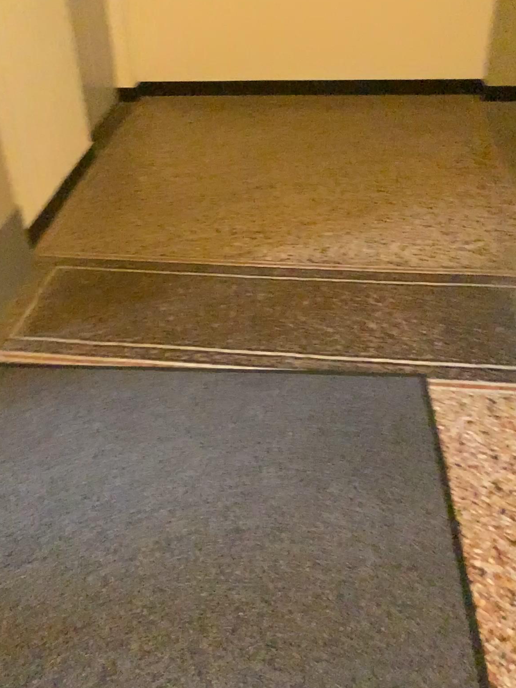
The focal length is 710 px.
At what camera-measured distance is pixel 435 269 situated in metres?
2.79

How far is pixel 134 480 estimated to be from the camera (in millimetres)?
1921

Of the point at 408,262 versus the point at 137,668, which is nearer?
the point at 137,668

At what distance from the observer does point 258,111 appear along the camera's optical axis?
4.29 m

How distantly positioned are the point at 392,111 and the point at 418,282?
1909mm

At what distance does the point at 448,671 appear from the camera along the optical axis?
150 centimetres

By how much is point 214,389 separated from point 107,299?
2.26 ft

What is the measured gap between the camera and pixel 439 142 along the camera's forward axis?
151 inches

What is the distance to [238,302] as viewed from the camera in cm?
263

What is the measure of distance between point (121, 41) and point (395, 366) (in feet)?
10.3

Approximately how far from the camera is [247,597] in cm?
164

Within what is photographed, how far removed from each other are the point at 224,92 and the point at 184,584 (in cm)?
363

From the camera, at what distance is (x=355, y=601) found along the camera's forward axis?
1.62 m

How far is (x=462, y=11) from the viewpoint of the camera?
4.14m

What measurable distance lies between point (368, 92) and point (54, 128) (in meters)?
2.10

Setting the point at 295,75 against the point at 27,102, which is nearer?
the point at 27,102

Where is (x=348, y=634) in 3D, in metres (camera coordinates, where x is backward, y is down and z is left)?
(-1.56, 0.62, -0.19)

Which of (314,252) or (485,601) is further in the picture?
(314,252)

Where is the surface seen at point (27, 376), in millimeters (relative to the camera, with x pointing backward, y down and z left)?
(-2303, 106, 750)

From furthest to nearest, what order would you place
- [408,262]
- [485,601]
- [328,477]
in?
[408,262]
[328,477]
[485,601]

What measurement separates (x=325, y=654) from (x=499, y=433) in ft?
2.79

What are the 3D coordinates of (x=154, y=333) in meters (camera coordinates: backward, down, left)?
(-2.48, -0.04, 0.36)

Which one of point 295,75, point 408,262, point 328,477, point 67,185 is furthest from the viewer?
point 295,75
